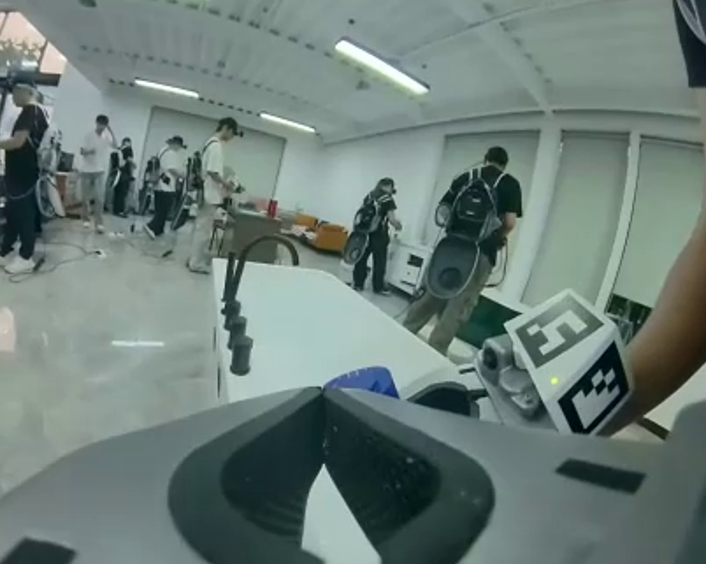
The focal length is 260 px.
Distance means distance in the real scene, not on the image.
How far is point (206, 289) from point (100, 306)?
97.2cm

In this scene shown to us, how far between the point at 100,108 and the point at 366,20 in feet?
18.878

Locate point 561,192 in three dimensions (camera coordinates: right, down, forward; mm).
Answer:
(2574, -1035, 2758)

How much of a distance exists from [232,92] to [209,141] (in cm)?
299.0

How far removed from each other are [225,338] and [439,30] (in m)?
3.191

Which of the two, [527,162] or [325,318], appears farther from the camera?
[527,162]

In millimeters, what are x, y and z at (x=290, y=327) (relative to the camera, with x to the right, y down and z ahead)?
(-202, 152, 851)

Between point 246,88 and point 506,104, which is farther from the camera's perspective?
point 246,88

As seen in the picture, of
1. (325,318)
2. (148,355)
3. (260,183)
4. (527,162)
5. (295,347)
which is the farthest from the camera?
(260,183)

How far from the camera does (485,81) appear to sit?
2636 millimetres

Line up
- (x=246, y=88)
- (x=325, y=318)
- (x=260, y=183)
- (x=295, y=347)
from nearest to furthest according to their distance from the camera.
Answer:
(x=295, y=347), (x=325, y=318), (x=246, y=88), (x=260, y=183)

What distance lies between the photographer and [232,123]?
2.371 m

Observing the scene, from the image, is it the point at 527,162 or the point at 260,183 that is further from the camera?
the point at 260,183

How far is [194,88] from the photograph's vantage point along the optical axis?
3.720 m

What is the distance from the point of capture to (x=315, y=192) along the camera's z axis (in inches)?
220.21

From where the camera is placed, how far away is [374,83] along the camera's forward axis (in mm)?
3307

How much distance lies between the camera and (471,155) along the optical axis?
3640mm

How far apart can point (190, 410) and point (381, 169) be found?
4.930 metres

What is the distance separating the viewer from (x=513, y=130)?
10.172 ft

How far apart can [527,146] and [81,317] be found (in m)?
4.929

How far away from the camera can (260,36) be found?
2.374 m

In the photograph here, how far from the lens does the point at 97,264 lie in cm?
198.1

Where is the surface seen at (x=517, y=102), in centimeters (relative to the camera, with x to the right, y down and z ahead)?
(217.6, -223.5, 274.6)
